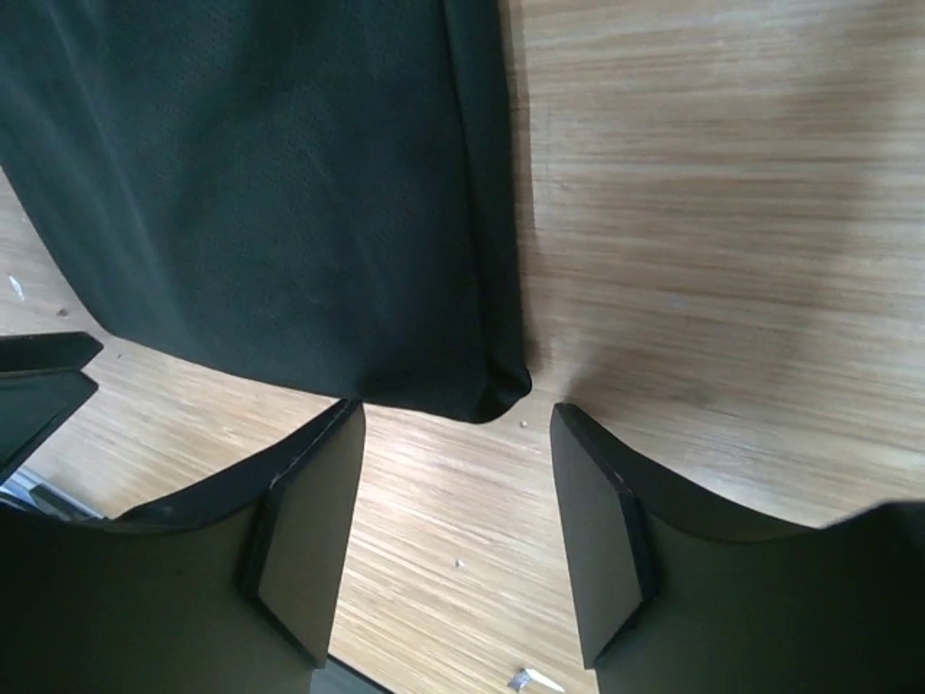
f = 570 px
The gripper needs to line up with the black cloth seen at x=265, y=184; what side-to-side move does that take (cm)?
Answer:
left by 4.6
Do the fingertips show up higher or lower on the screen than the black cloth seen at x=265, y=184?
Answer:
lower
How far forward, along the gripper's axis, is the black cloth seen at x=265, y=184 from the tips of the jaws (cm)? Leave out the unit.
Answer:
3.6
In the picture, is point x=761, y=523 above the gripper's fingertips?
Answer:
no
